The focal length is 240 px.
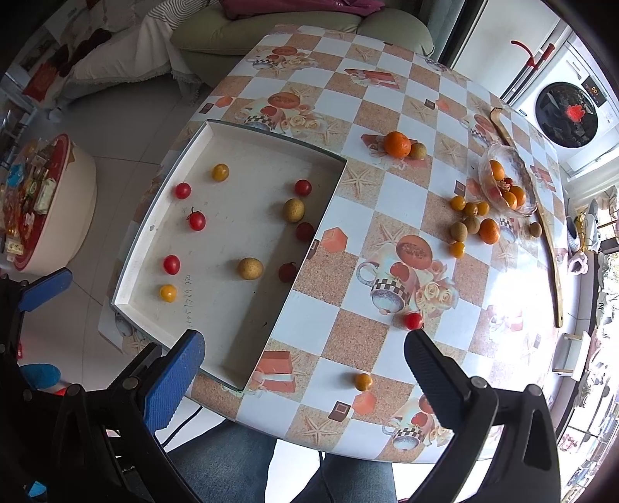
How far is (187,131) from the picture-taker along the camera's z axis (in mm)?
312

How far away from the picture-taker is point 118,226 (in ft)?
2.935

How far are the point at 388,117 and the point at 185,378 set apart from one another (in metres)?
0.404

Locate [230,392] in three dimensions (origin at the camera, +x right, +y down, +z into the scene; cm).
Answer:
(-9.0, 15.8, 25.4)

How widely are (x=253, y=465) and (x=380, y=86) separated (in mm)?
711

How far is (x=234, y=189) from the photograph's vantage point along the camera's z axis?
28.9 cm

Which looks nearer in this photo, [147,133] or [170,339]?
[170,339]

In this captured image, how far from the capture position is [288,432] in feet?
0.802

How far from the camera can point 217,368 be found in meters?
0.249

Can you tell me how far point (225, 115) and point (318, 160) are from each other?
0.181 m

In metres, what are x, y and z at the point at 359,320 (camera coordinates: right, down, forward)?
(0.065, 0.066, 0.268)

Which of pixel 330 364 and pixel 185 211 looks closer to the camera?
pixel 330 364

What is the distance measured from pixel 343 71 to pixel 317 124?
0.158 m

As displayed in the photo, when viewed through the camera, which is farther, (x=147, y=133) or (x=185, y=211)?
(x=147, y=133)

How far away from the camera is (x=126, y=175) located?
935mm

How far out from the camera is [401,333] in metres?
0.264

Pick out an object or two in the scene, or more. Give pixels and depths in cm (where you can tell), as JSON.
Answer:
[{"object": "glass bowl", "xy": [523, 193]}, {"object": "washing machine", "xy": [567, 115]}, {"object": "table", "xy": [391, 193], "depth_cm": 29.0}]

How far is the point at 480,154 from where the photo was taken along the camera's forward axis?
297mm
